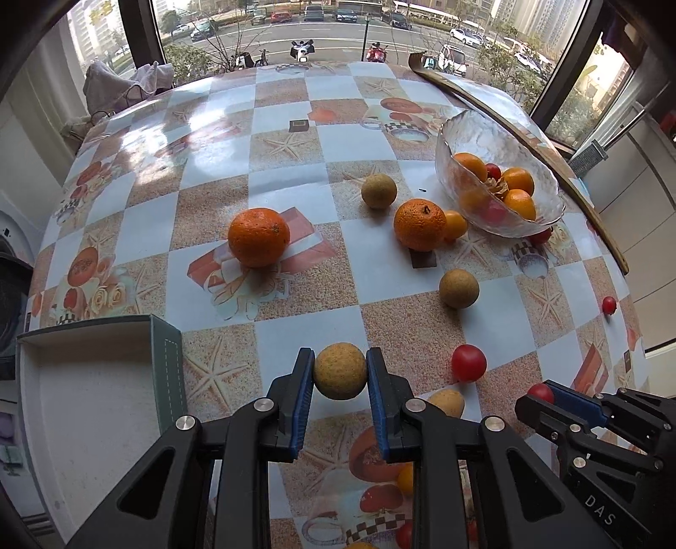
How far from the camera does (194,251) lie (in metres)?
0.167

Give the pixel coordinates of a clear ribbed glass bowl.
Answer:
(461, 139)

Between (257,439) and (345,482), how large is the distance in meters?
0.094

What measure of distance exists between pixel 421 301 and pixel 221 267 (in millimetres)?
137

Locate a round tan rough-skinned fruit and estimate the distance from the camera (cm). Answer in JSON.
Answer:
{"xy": [340, 370], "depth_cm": 10.5}

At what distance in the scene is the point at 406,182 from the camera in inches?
8.04

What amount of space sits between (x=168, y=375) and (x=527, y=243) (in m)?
0.294

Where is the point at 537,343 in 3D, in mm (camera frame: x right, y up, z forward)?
(155, -43, 159)

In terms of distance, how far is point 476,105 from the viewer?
264mm

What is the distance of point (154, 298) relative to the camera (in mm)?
152

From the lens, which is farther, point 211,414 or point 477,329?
point 477,329

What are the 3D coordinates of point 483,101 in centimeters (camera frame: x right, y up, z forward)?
(22.7, 30.0, 29.0)

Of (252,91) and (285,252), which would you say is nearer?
(285,252)

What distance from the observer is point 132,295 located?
0.151 meters

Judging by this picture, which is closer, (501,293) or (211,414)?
(211,414)

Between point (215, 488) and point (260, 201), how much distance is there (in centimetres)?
19.9

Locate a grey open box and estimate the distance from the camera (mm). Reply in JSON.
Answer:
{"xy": [167, 359], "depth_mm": 120}

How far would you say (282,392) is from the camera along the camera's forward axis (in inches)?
3.52

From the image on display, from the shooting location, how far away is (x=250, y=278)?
0.164 m

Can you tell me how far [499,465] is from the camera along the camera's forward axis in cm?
4.7
